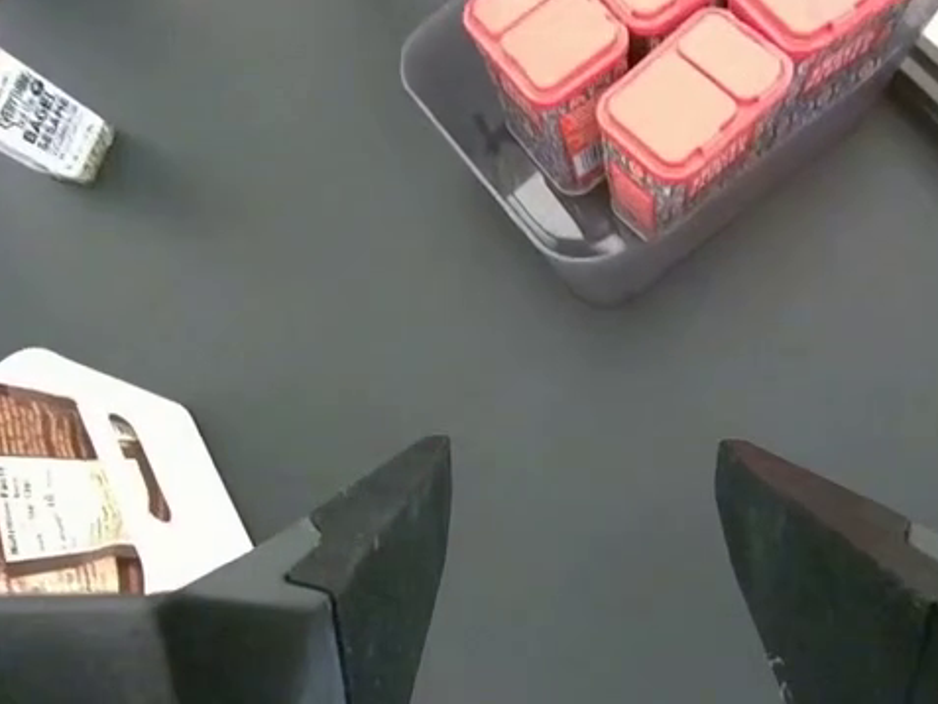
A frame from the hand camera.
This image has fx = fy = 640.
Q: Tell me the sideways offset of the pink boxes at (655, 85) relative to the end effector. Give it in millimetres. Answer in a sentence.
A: Relative to the jaws, the side-to-side position of the pink boxes at (655, 85) is 36 mm right.
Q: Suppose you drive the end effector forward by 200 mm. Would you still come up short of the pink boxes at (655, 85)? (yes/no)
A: no
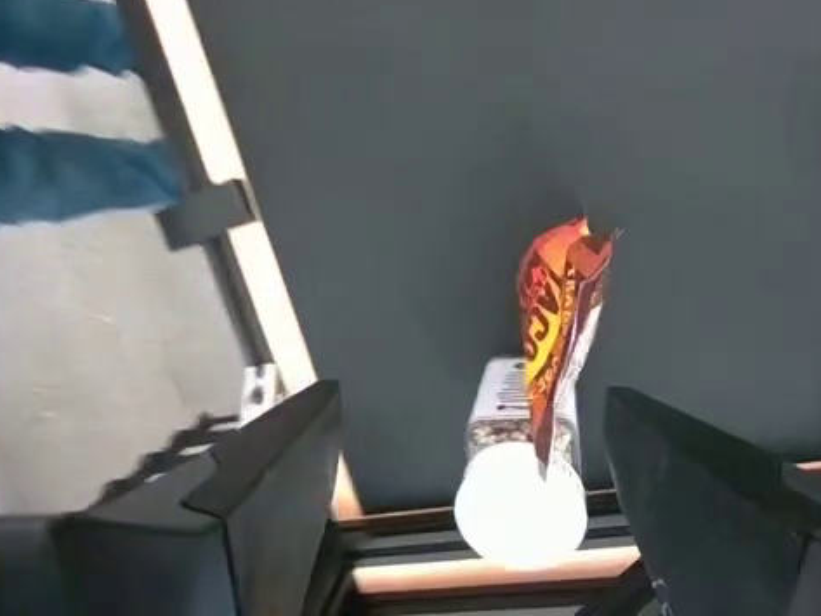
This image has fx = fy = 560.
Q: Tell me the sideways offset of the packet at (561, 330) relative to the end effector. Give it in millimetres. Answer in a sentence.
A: Relative to the jaws, the side-to-side position of the packet at (561, 330) is 35 mm right.
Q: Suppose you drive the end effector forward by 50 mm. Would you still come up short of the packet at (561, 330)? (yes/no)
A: yes
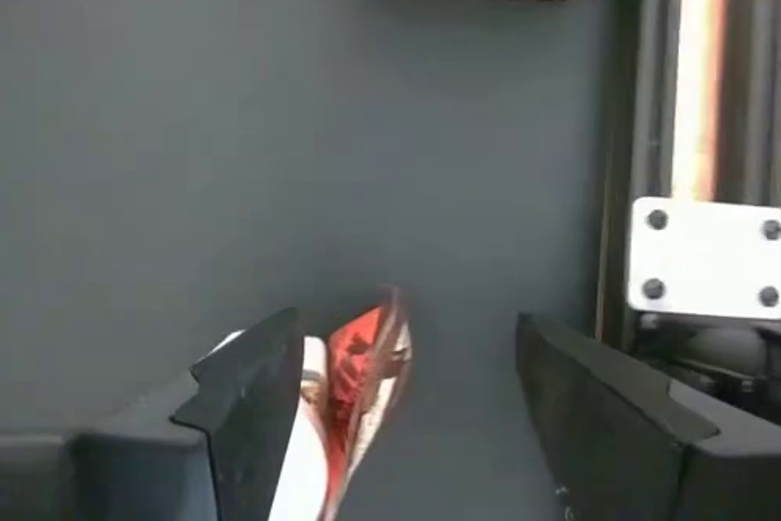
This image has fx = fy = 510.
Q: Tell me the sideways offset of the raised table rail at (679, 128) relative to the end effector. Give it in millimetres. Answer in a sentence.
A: Relative to the jaws, the side-to-side position of the raised table rail at (679, 128) is 136 mm right.
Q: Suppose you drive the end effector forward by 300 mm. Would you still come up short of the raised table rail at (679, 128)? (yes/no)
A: no
